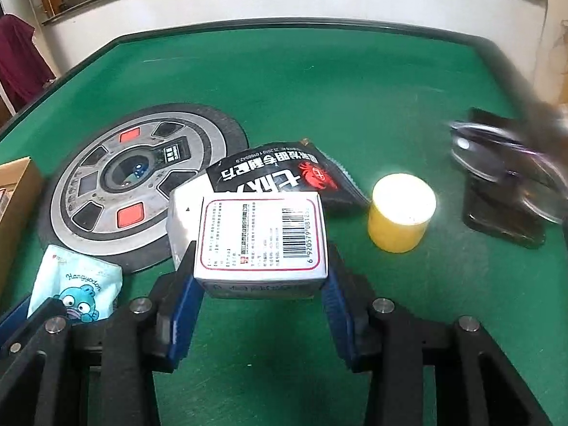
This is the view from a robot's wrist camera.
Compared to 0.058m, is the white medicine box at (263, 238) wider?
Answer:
no
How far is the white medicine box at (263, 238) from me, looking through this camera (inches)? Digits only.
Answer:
4.0
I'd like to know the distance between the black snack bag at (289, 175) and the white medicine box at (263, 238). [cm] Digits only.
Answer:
7.6
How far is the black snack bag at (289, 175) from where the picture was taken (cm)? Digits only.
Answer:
17.2
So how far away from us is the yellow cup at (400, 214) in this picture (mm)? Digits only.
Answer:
152
